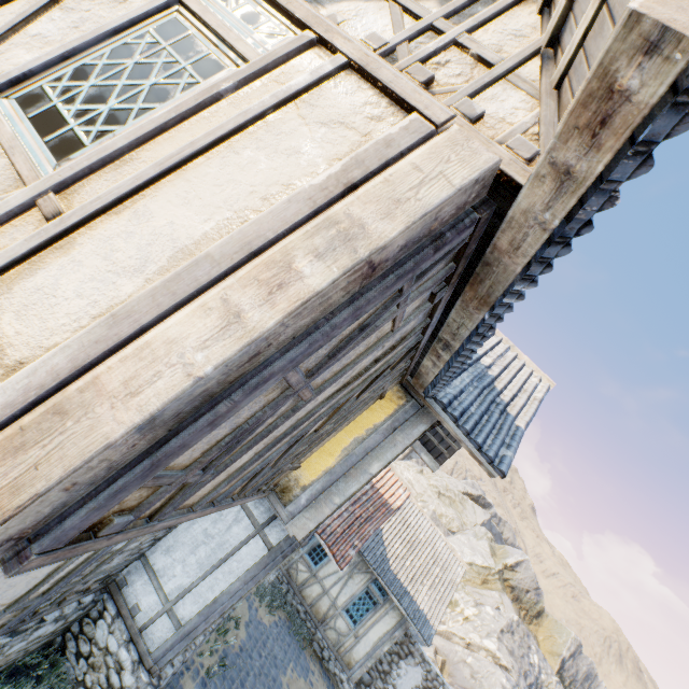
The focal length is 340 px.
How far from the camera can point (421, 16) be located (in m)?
2.33

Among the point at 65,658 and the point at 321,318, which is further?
the point at 65,658

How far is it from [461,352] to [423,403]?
2.53m

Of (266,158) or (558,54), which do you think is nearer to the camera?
(266,158)

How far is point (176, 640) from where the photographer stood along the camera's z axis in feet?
17.8

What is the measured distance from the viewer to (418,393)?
5.68 meters

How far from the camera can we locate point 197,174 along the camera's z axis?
1852mm

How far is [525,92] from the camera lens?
2092 millimetres

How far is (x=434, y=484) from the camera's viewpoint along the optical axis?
1735 inches

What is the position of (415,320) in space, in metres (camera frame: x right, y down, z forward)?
(0.64, -0.22, 3.11)

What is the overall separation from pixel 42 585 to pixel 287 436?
10.6 feet

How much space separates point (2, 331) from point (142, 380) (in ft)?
2.47

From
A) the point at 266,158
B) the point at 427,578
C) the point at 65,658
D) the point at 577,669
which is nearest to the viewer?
the point at 266,158

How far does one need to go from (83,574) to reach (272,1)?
6.38 meters

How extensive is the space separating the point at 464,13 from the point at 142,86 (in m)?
2.19

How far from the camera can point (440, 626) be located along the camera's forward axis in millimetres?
23047

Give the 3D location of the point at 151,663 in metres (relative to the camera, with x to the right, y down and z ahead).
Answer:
(-2.98, 4.93, 5.32)

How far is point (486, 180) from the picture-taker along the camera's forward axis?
1.85 metres

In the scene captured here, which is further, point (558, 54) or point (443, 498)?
point (443, 498)

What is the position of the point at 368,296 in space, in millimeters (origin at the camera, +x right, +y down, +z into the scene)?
(130, -256, 1843)

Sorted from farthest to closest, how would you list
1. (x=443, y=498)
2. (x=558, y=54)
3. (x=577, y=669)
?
1. (x=443, y=498)
2. (x=577, y=669)
3. (x=558, y=54)

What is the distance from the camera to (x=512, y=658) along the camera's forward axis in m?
22.3

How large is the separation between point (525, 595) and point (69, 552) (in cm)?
4124
